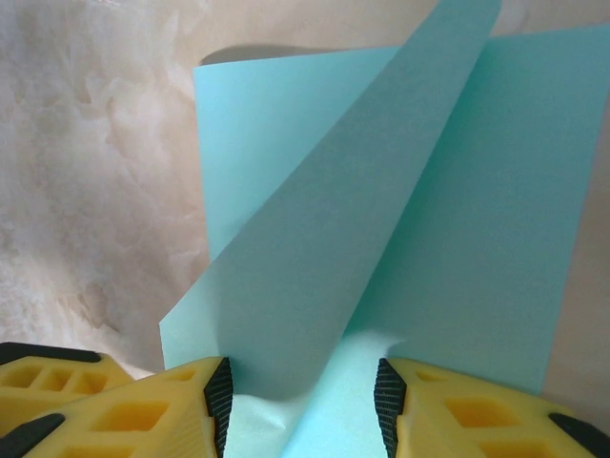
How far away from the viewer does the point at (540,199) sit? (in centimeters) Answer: Approximately 6.3 centimeters
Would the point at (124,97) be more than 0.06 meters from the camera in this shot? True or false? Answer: True
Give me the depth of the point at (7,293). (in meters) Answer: Approximately 0.320 meters
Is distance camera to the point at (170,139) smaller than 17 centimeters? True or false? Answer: True
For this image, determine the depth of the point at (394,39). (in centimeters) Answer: Approximately 7.2 centimeters
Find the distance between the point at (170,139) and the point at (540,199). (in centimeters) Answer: Approximately 10.7 centimeters
